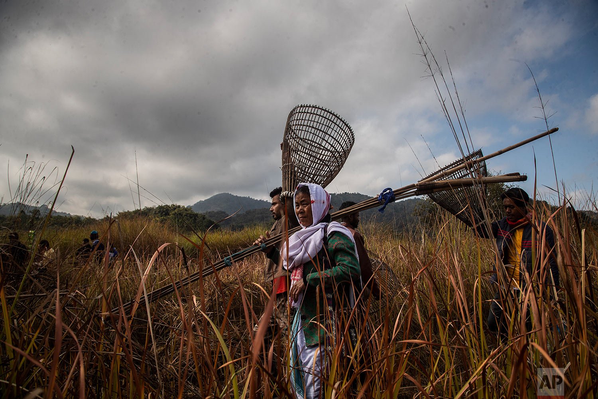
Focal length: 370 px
closer to viewer the bamboo pole located at x=490, y=155 vs the spot at x=304, y=156 - The bamboo pole located at x=490, y=155
true distance the bamboo pole located at x=490, y=155 to the spot at x=303, y=203 - 1.4m
depth excess of the spot at x=317, y=154 over the spot at x=303, y=203 - 0.8m
